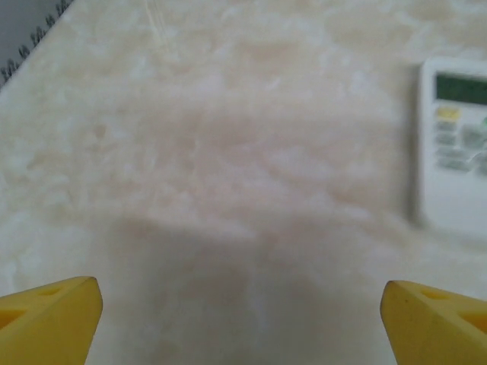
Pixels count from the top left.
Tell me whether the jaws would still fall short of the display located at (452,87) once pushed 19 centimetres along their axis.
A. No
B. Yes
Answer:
A
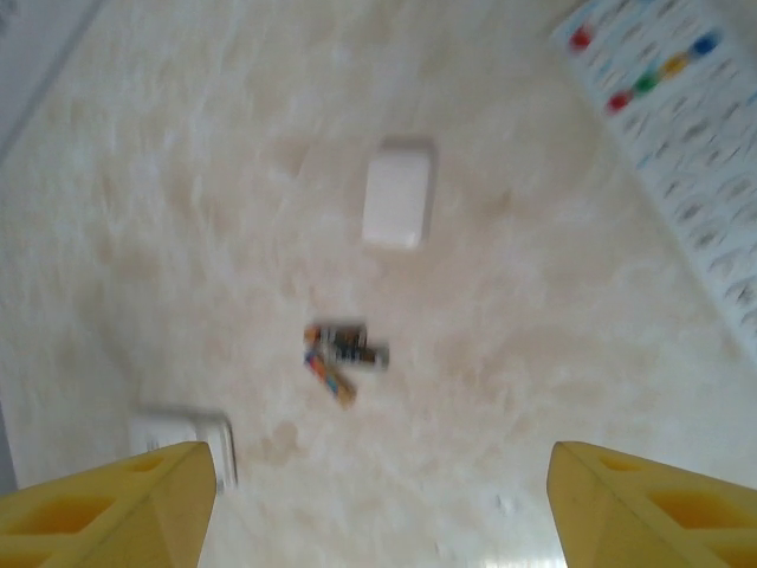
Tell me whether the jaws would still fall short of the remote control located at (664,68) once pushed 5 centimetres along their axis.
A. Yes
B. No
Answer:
A
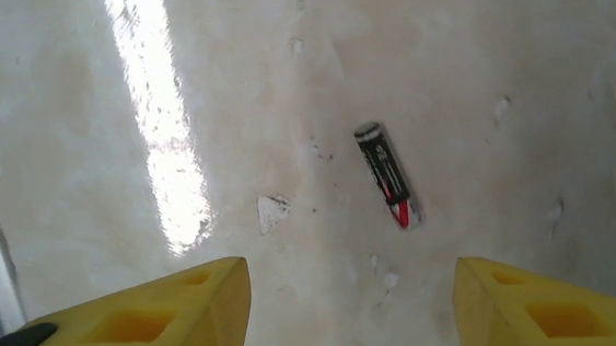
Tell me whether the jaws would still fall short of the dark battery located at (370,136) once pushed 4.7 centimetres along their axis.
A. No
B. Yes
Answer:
B
